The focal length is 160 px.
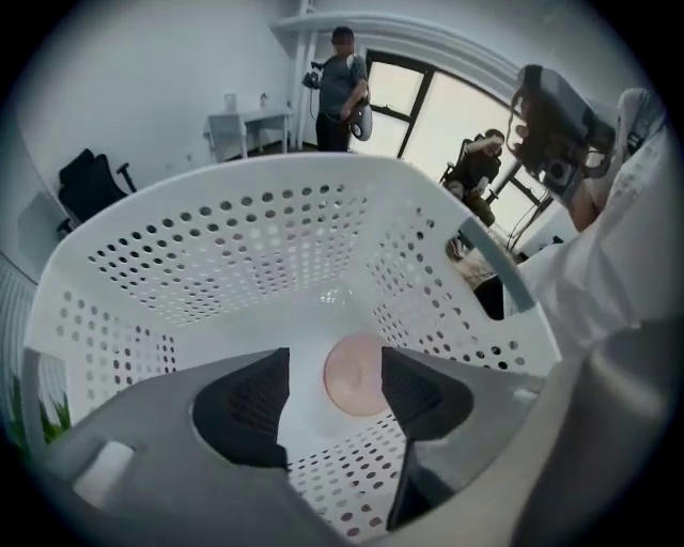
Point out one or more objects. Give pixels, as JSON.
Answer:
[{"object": "white perforated plastic basket", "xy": [213, 247]}, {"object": "small pink cup", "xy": [354, 374]}]

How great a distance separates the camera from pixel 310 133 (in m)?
2.667
